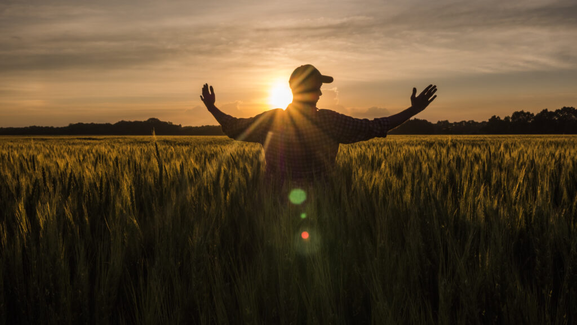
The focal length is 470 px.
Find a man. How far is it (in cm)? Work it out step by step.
Pixel: (307, 127)
Endpoints: (226, 134), (435, 96)
Size in the image = √((435 − 226)² + (134 − 96)²) = 212 px
Physical size ≈ 135.0 cm
Distance from the camera = focal length × physical size ÷ size in the image = 470 × 135.0 ÷ 212 = 299.3 cm
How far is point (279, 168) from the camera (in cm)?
312.2
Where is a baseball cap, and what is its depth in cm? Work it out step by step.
Pixel: (307, 78)
Endpoints: (288, 80), (332, 76)
Size in the image = √((332 − 288)² + (80 − 76)²) = 44 px
Physical size ≈ 26.2 cm
Distance from the camera = focal length × physical size ÷ size in the image = 470 × 26.2 ÷ 44 = 279.9 cm
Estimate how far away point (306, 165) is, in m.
3.078
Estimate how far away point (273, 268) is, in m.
1.558
